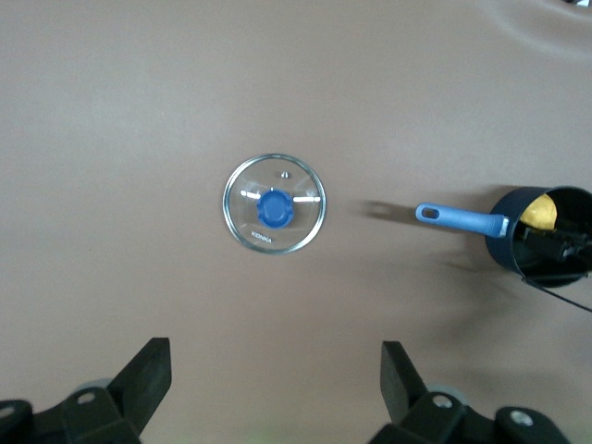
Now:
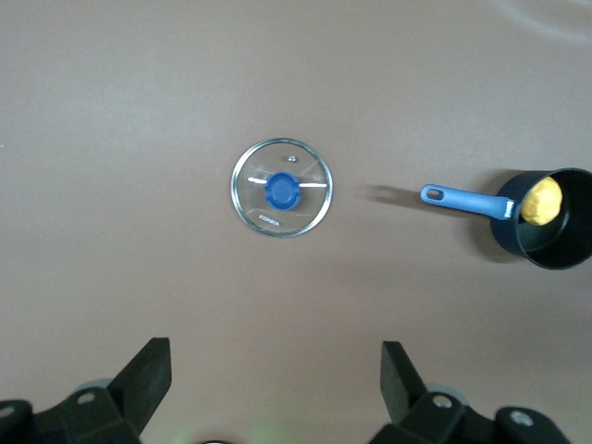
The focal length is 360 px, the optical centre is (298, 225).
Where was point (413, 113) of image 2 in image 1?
[408, 128]
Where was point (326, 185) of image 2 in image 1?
[320, 200]
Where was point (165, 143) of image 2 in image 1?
[155, 158]
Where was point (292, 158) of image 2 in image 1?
[285, 174]
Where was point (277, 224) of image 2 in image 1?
[269, 241]
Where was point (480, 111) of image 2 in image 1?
[476, 126]
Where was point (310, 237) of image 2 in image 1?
[304, 252]
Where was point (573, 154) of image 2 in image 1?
[568, 170]
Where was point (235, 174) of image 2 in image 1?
[227, 190]
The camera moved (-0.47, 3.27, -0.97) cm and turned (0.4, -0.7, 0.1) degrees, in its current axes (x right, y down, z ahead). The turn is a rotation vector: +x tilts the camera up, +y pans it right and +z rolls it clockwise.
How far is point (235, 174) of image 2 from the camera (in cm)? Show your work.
Same point in image 1: (227, 190)
Lens distortion: small
Without the rotation = (227, 190) rotated by (-0.4, 0.7, -0.1) degrees = (232, 193)
Parallax in y = 193 - 174 = 19 px
Pixels from centre = 193 - 225 = -32 px
Depth = (focal length * move down - pixels from centre * move ahead) / parallax = (360 * 3.27 - (-32) * (-0.97)) / 19 = (1177.2 - 31.04) / 19 = 1146.16 / 19 = 60.3 cm
